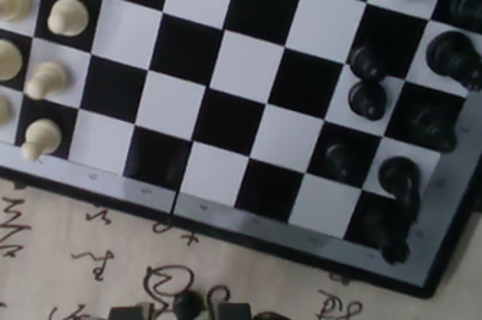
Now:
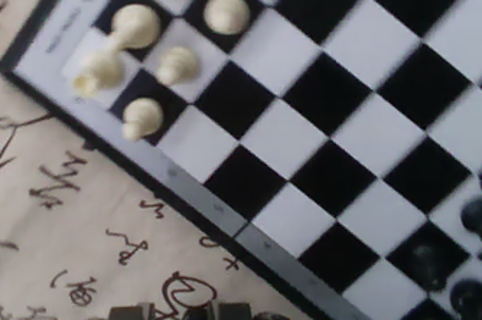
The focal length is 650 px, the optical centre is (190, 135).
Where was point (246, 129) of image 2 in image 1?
[136, 110]
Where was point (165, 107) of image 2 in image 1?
[58, 121]
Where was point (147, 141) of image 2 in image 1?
[58, 157]
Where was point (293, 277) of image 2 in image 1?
[239, 225]
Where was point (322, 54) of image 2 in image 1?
[164, 16]
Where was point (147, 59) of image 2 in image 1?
[25, 85]
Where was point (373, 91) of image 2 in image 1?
[223, 30]
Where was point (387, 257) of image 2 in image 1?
[308, 170]
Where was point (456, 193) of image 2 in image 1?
[338, 88]
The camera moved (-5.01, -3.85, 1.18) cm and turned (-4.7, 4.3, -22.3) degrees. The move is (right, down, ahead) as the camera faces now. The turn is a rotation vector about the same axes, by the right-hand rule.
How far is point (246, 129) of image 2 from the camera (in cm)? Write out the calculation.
Same point in image 1: (136, 110)
Lens distortion: small
Without the rotation = (136, 110) rotated by (4.7, -4.3, 22.3) degrees = (111, 29)
Shift in x = 111 - 246 = -135 px
Pixels from centre = 111 - 190 = -79 px
Depth = (focal length · move right - pixels from centre · move ahead) / shift = (650 · (-5.01) - (-79) · 1.18) / (-135) = (-3256.5 - (-93.22)) / (-135) = -3163.28 / (-135) = 23.4 cm
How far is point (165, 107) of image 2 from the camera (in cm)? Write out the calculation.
Same point in image 1: (58, 121)
Lens distortion: small
Without the rotation = (58, 121) rotated by (4.7, -4.3, 22.3) degrees = (32, 8)
Shift in x = 32 - 165 = -133 px
Pixels from centre = 32 - 190 = -158 px
Depth = (focal length · move right - pixels from centre · move ahead) / shift = (650 · (-5.01) - (-158) · 1.18) / (-133) = (-3256.5 - (-186.44)) / (-133) = -3070.06 / (-133) = 23.1 cm
